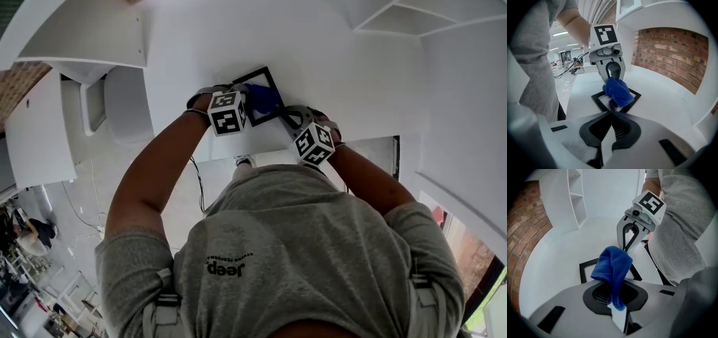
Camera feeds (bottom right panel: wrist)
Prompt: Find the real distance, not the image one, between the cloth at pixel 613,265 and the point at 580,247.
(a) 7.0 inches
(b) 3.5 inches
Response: (a) 7.0 inches

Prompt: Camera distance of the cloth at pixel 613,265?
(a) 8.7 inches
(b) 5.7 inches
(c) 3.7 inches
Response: (c) 3.7 inches

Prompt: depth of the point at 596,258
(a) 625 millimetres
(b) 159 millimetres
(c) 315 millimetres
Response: (b) 159 millimetres

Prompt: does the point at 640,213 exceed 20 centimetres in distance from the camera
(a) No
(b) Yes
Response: (a) No

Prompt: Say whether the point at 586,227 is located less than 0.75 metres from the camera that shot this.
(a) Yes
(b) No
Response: (a) Yes

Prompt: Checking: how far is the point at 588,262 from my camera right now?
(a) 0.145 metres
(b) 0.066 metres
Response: (a) 0.145 metres

